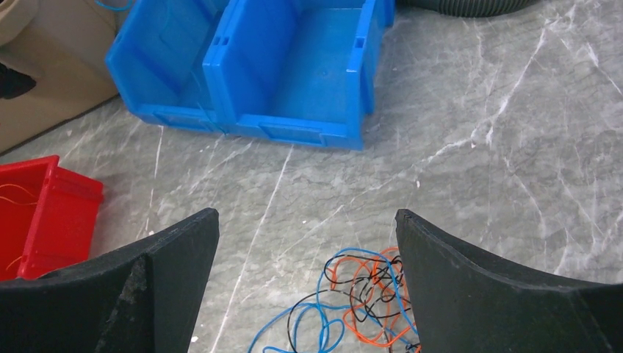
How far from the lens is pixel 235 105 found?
35.1 cm

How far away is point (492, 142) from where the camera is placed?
0.335 metres

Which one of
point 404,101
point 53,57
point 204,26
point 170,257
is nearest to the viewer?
point 170,257

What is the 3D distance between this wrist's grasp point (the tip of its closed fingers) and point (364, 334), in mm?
208

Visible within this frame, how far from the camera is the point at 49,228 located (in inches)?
14.29

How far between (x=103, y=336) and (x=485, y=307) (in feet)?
0.278

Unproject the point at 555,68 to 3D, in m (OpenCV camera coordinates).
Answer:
(0.262, -0.118, 0.347)

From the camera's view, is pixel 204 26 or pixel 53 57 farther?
pixel 204 26

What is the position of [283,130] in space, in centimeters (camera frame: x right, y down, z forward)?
(-3.6, -4.9, 35.0)

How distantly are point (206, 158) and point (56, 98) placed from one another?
25.6 centimetres

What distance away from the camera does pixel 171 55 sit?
445 mm

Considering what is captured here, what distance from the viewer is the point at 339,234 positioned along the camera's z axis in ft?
1.121

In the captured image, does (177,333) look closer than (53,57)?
Yes

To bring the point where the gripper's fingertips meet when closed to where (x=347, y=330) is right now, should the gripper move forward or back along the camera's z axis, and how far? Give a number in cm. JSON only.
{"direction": "forward", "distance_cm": 15.7}

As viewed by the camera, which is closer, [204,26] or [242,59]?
[242,59]

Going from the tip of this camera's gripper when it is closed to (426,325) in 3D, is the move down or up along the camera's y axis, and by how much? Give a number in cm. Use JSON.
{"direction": "down", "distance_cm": 3.2}

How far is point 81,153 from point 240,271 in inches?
13.27

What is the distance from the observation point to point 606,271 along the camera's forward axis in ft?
0.893

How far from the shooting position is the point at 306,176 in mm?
376

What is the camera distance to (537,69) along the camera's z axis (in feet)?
1.154

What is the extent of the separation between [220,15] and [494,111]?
0.430 m

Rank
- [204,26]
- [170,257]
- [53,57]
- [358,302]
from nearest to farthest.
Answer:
[170,257], [358,302], [53,57], [204,26]

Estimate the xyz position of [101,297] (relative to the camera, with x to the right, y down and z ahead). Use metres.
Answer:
(-0.047, 0.027, 0.069)

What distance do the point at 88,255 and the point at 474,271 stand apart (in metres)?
0.484

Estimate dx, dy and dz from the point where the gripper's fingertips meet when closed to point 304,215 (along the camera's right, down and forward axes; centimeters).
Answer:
(-0.9, 2.7, 21.0)

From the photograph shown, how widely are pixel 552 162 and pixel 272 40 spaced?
0.345 m

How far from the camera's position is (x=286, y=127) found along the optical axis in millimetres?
342
